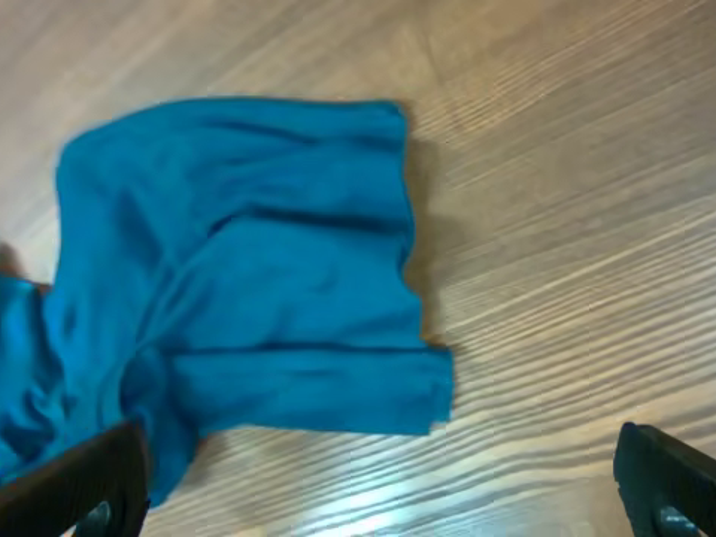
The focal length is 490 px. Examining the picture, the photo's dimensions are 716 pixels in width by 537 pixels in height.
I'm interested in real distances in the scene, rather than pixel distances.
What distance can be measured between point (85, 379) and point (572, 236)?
449 millimetres

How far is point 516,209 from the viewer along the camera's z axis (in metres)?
0.344

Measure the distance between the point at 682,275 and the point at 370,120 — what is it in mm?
246

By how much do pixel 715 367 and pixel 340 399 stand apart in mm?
277

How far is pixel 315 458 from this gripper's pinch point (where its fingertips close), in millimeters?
368

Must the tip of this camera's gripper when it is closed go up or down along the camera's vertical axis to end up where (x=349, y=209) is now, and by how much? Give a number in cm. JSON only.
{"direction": "up", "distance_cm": 7.9}

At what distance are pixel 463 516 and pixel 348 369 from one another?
155 millimetres

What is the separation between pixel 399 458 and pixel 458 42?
331 mm

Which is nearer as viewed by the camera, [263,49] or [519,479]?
[519,479]

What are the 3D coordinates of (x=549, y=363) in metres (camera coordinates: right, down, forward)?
(0.143, 0.071, 0.350)

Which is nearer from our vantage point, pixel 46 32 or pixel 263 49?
pixel 263 49

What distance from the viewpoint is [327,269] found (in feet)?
1.205

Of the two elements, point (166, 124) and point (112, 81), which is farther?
point (112, 81)

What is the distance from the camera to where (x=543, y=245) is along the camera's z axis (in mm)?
341

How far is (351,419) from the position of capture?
404 millimetres

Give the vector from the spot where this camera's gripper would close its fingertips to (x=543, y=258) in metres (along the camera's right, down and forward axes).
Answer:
(0.128, -0.042, 0.247)

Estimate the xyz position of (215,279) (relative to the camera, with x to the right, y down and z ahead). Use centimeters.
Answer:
(-11.9, 0.9, 41.9)

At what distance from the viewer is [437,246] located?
1.210ft

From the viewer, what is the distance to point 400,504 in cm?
41.1

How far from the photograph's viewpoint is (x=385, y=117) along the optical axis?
359 millimetres

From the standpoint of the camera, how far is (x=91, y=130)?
45.3 centimetres

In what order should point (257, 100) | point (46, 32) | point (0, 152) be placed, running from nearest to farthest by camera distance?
point (257, 100)
point (46, 32)
point (0, 152)

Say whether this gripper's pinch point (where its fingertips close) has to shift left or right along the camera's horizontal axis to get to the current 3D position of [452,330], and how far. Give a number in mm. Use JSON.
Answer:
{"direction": "right", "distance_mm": 67}

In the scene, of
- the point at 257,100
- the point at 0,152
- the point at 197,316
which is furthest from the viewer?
the point at 0,152

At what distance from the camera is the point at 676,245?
310mm

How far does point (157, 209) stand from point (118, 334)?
12.0 centimetres

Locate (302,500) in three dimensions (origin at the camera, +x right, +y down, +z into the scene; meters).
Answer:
(-0.050, 0.212, 0.446)
